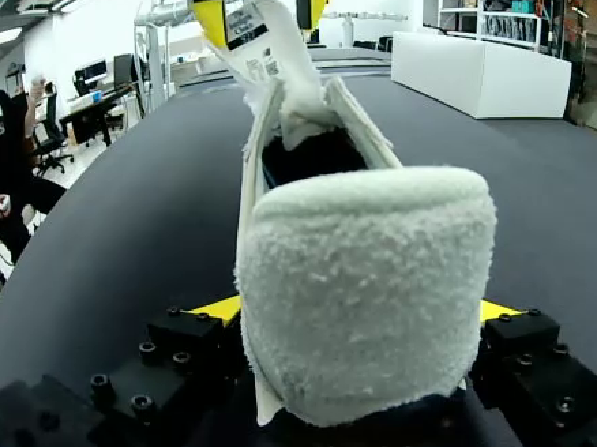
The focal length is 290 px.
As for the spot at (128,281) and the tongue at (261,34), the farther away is the spot at (128,281).
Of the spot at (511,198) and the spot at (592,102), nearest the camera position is the spot at (511,198).
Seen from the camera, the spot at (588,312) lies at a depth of 0.105 meters.
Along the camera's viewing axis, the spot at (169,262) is 0.201 meters out.
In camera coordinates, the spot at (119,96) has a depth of 1.577 meters.
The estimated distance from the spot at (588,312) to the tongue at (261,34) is 0.283 meters.
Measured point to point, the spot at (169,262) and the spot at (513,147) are 0.424 meters apart.
